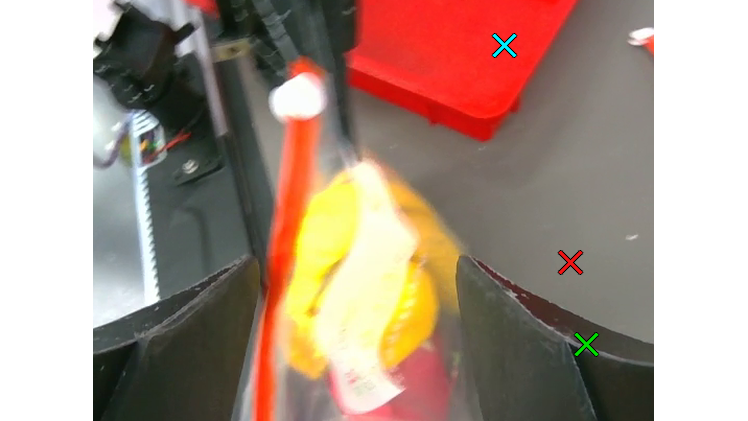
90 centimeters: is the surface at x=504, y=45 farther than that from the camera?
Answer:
no
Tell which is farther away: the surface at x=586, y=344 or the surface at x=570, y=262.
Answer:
the surface at x=570, y=262
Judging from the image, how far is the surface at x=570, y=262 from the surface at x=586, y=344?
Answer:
31.3 centimeters
